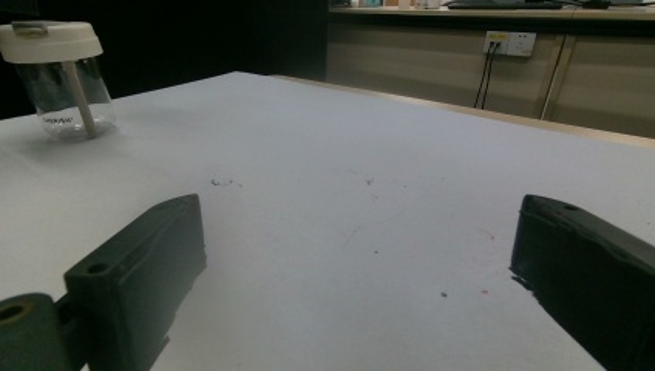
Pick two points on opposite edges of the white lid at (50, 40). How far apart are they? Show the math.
Actual size ≈ 3.6 cm
Opposite edges: (50, 22), (50, 61)
Size in pixels = 61 − 22 = 39 px
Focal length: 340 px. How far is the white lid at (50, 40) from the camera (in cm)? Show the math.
Distance from the camera = focal length × actual size ÷ size in pixels = 340 × 3.6 ÷ 39 = 31.4 cm
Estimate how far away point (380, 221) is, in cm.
23.4
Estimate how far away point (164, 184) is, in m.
0.286
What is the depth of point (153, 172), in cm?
30.5
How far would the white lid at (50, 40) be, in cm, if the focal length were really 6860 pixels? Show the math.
Distance from the camera = focal length × actual size ÷ size in pixels = 6860 × 3.6 ÷ 39 = 633.2 cm
